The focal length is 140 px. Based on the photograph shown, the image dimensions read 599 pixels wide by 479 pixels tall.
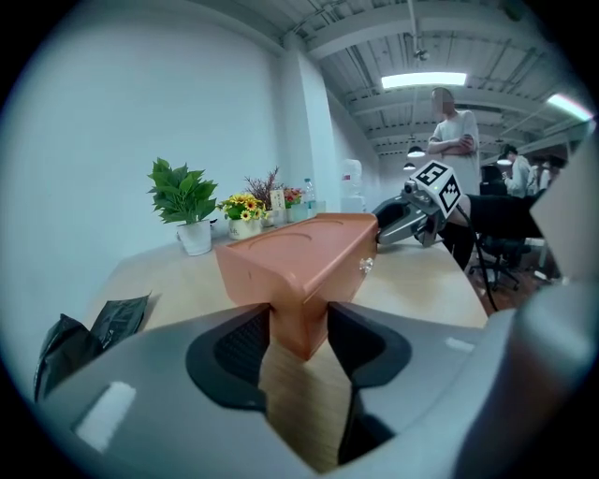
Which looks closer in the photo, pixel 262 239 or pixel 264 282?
pixel 264 282

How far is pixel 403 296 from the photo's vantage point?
0.492 feet

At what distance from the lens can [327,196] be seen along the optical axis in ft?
4.381

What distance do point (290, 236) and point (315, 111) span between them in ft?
5.029

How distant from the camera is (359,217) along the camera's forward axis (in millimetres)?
237

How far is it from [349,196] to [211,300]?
5.800ft

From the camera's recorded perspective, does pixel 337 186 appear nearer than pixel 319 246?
No

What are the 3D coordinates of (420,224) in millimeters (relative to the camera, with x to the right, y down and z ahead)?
(223, -25, 212)

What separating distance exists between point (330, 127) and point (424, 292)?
5.728ft

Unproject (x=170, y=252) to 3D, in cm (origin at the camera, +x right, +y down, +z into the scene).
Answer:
(-49.7, 5.6, 43.2)

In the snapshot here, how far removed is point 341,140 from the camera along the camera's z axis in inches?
88.68

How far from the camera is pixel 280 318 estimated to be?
0.111 meters

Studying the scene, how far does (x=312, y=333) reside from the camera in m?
0.101

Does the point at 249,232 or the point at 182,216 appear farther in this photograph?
the point at 249,232

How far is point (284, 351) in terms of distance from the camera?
0.354 ft

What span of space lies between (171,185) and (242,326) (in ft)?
1.471

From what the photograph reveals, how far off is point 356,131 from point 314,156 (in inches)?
113.40

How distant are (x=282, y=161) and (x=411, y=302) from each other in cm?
131.9

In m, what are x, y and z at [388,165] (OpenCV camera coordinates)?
(3.265, -2.654, 4.317)

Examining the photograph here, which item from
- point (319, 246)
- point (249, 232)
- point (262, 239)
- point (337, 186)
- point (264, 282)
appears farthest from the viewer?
point (337, 186)

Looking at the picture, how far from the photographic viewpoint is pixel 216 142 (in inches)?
28.93

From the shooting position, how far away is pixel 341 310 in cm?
7.9

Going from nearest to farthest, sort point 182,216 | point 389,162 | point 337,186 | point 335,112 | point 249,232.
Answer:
1. point 182,216
2. point 249,232
3. point 337,186
4. point 335,112
5. point 389,162
